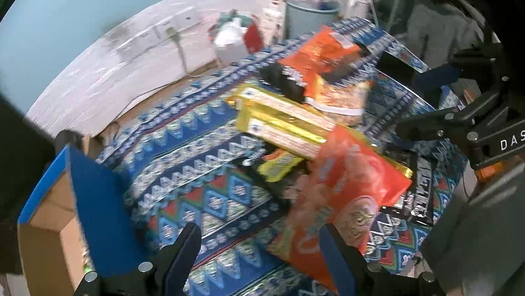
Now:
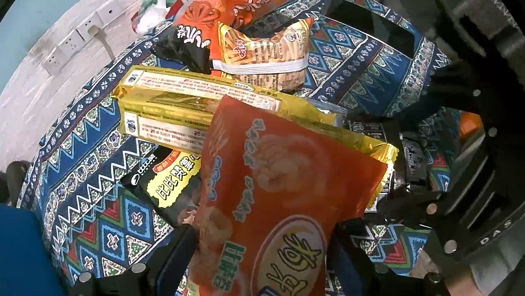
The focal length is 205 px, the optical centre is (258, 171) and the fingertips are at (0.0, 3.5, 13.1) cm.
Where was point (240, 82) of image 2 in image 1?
[326, 116]
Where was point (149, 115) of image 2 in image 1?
[274, 126]
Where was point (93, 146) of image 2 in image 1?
[202, 133]
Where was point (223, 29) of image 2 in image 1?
[319, 80]
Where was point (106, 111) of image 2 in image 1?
[215, 109]
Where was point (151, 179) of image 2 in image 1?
[261, 163]
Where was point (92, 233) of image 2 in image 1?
[196, 195]
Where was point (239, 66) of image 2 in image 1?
[325, 106]
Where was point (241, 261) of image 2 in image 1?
[328, 217]
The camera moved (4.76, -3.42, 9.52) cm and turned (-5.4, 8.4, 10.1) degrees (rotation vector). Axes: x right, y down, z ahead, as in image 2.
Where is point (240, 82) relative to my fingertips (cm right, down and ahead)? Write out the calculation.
Same point in image 1: (326, 116)
Lens distortion: too large to triangulate
Estimated depth ≈ 14.9 cm
Right of the camera ≈ -1.5 cm
Down from the camera ≈ -6.9 cm
From the fingertips = (right, down, depth) - fingertips = (-1.5, -6.9, 14.9) - (0.0, 3.5, 13.1) = (-1.5, -10.4, 1.8) cm
Would closing now pinch that exact spot? no
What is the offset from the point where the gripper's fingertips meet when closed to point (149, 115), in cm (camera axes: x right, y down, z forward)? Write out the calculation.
Same point in image 1: (274, 126)
Lens distortion: too large to triangulate
Estimated depth ≈ 12.6 cm
Right of the camera ≈ -7.7 cm
Down from the camera ≈ -3.9 cm
From the fingertips = (right, down, depth) - fingertips = (-7.7, -3.9, 12.6) - (0.0, 3.5, 13.1) = (-7.7, -7.4, -0.5) cm
Would closing now pinch that exact spot? no
